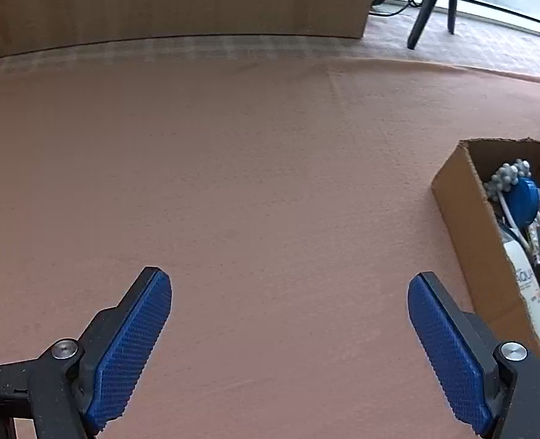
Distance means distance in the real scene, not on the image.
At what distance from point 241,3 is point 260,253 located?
0.992ft

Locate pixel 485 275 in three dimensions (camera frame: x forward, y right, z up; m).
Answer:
(0.266, 0.173, -0.051)

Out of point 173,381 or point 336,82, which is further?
point 336,82

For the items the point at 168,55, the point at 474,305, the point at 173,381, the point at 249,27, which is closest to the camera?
the point at 173,381

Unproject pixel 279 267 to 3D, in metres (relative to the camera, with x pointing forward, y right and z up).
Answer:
(0.281, 0.007, -0.037)

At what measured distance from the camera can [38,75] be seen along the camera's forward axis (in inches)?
13.53

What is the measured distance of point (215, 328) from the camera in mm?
251

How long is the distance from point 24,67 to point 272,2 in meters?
0.315

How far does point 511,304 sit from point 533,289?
0.034 metres

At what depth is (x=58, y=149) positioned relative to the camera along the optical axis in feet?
0.989

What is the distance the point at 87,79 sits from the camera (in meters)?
0.350

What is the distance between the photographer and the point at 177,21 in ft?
1.288

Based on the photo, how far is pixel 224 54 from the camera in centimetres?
40.0

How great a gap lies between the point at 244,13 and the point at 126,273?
0.332 m

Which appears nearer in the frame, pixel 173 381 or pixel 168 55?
pixel 173 381

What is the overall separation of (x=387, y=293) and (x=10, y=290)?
0.962 ft

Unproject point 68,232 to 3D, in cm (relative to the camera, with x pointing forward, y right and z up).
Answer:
(26.6, -15.9, -1.4)

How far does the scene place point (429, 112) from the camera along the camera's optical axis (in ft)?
1.323

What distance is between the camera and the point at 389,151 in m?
0.360

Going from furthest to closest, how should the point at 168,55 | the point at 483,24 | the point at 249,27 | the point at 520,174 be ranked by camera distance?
the point at 483,24 → the point at 249,27 → the point at 168,55 → the point at 520,174

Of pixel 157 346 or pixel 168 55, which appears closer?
pixel 157 346

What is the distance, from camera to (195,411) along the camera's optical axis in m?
0.220

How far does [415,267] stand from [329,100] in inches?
7.85
